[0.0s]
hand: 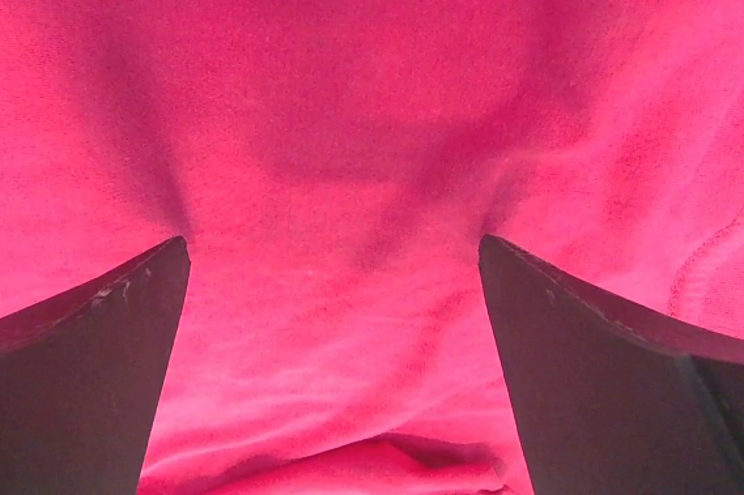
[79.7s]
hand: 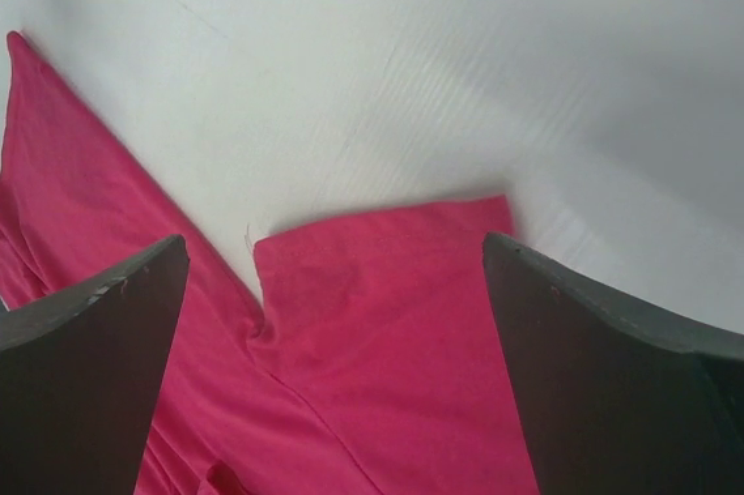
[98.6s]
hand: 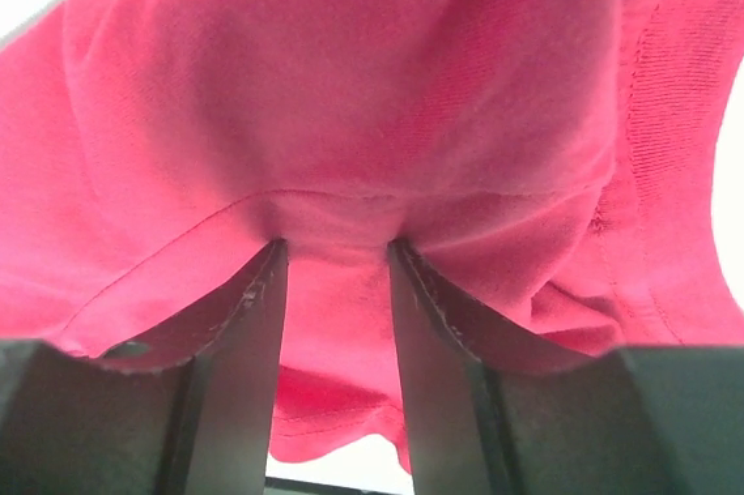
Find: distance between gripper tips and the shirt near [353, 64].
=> 0.059 m
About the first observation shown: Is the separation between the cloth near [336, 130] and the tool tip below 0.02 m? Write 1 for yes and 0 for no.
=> 0
